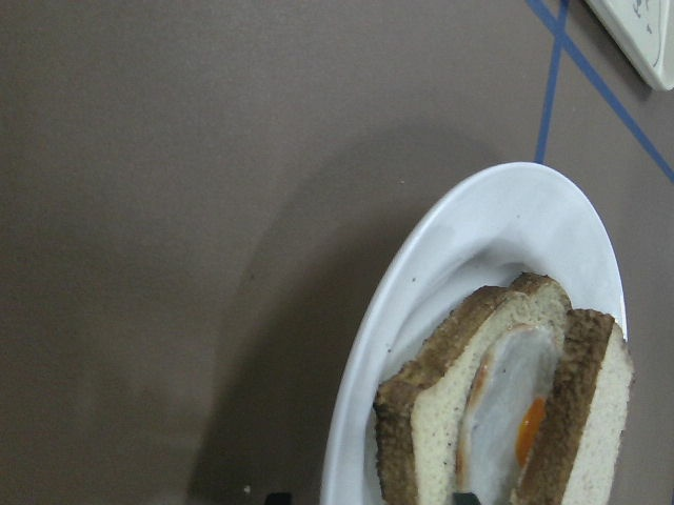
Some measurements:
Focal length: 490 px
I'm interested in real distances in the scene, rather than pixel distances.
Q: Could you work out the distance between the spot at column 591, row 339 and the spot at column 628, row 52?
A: It's about 233 mm.
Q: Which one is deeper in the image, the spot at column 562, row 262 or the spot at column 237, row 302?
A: The more distant is the spot at column 562, row 262.
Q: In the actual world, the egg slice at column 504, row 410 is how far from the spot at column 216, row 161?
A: It comes to 147 mm.
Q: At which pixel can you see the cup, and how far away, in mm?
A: I don't see any cup in this image.
